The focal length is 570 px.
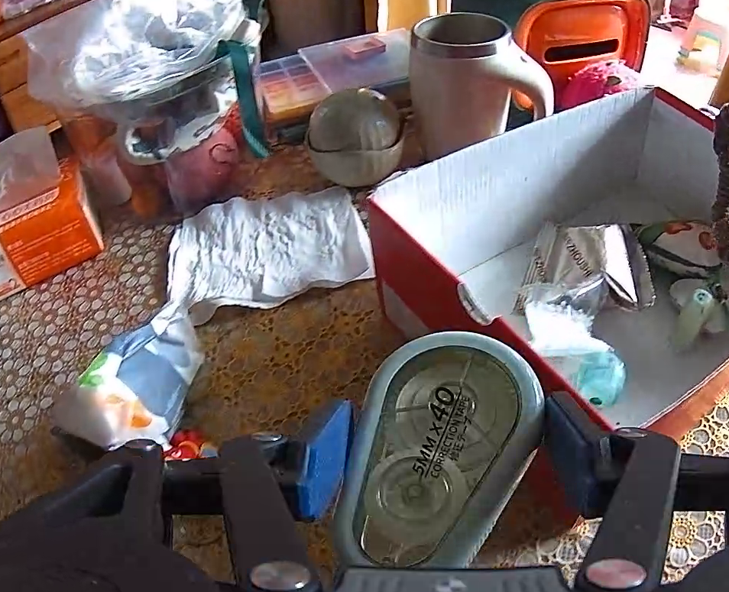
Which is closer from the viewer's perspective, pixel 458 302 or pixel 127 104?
pixel 458 302

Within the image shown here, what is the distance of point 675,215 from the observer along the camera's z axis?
1.478 ft

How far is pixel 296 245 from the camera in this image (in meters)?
0.473

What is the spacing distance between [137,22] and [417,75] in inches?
9.65

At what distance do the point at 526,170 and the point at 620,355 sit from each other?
0.150 meters

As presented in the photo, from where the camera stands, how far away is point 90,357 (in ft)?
1.368

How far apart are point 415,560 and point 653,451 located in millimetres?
62

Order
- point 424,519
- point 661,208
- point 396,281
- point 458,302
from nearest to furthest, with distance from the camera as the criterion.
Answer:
point 424,519 < point 458,302 < point 396,281 < point 661,208

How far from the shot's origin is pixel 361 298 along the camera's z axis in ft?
1.411

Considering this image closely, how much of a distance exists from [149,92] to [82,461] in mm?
282

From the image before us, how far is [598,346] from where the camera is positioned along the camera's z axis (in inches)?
13.46

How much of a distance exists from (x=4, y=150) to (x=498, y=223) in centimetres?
43.7

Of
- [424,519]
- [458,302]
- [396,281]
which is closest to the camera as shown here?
[424,519]

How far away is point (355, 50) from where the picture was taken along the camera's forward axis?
0.608 metres

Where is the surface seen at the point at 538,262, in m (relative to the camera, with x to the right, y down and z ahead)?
(0.130, -0.025, 0.415)

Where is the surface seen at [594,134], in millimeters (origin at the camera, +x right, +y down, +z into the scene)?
(179, -127, 412)

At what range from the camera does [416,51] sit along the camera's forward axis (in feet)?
1.480

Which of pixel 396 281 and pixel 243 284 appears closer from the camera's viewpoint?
pixel 396 281

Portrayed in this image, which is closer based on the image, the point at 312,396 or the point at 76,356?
the point at 312,396

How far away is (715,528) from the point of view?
10.75 inches

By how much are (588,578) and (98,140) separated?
0.532 meters

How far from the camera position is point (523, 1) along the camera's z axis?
1.557 ft

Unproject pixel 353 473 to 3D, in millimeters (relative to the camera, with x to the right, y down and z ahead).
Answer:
(-3, 42, 133)
